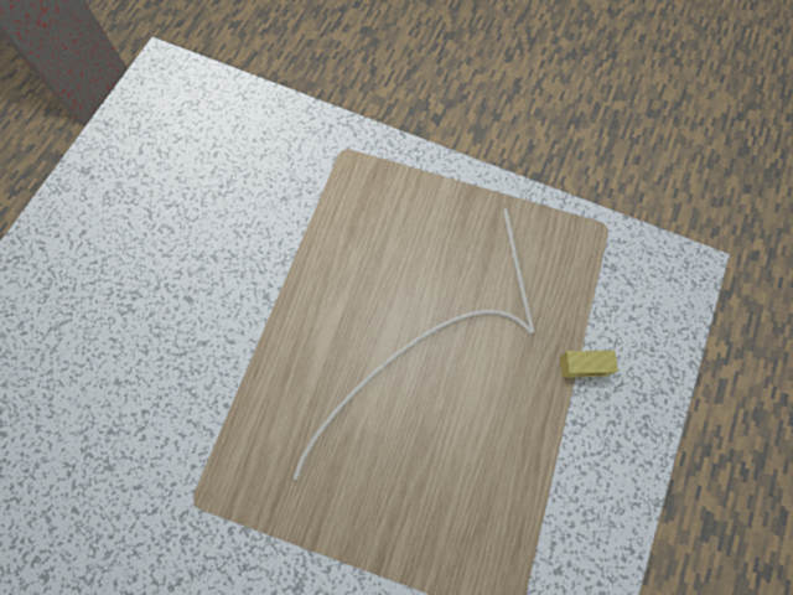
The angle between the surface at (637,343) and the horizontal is 0°.
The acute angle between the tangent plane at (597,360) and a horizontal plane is 0°.
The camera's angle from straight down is 19°.
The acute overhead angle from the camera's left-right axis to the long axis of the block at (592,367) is 1°.
